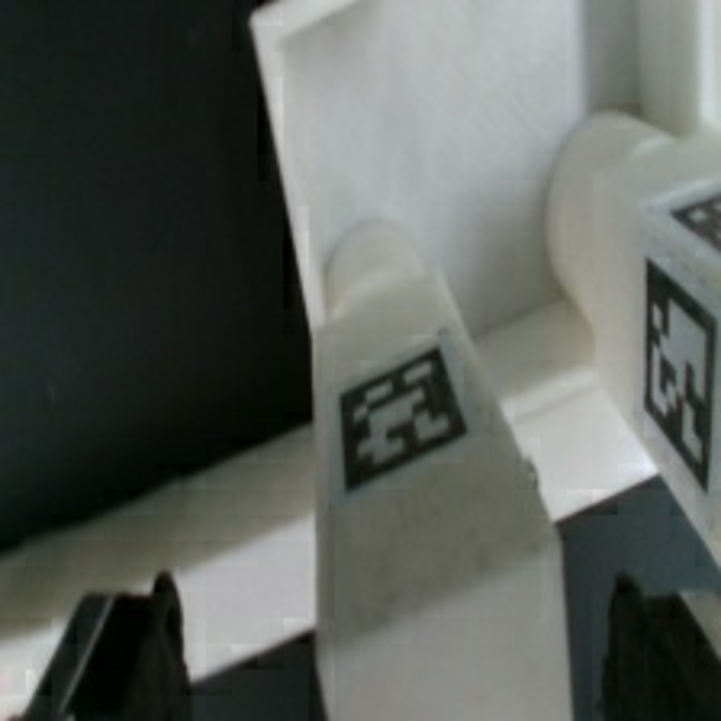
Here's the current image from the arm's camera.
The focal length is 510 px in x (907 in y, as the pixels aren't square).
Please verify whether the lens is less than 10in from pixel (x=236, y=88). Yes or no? yes
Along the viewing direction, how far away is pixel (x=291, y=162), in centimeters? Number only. 11.5
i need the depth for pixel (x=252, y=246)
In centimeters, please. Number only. 14.5
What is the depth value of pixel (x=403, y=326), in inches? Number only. 4.3
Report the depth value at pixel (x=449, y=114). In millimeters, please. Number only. 142
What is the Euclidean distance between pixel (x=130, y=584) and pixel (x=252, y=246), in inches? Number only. 2.4
